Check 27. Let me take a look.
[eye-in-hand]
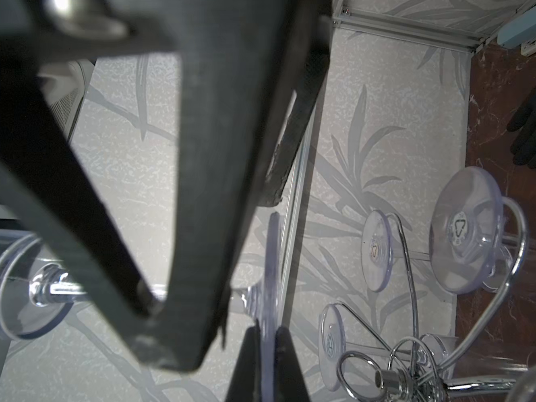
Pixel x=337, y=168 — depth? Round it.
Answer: 67cm from the camera.
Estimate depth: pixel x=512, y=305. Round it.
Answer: Approximately 46cm.
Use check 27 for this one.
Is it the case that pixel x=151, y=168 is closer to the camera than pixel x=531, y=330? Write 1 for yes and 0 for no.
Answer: 0
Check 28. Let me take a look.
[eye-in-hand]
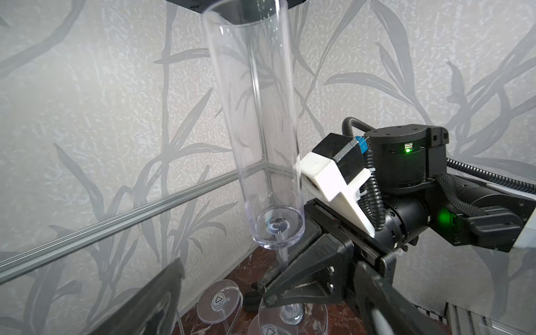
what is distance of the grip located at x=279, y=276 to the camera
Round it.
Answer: That's 16cm.
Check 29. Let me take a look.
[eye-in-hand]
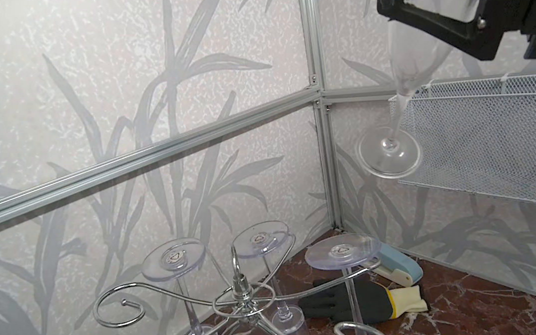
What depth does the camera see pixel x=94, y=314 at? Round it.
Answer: 63cm from the camera.
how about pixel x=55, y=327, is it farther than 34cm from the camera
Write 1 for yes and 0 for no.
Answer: 1
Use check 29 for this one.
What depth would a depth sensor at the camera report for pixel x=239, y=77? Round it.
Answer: The camera is 81cm from pixel x=239, y=77.
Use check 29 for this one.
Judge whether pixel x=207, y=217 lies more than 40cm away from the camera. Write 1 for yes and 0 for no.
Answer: 1
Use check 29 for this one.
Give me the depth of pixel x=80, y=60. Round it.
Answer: I'd estimate 57cm.
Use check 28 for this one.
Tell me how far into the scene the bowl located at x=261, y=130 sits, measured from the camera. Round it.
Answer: Roughly 11cm from the viewpoint.
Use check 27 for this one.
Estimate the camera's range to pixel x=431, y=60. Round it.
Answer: Pixel x=431, y=60 sits about 71cm away.
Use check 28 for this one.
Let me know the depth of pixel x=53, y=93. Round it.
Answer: 41cm.
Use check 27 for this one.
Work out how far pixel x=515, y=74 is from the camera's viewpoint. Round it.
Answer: It's 52cm away.
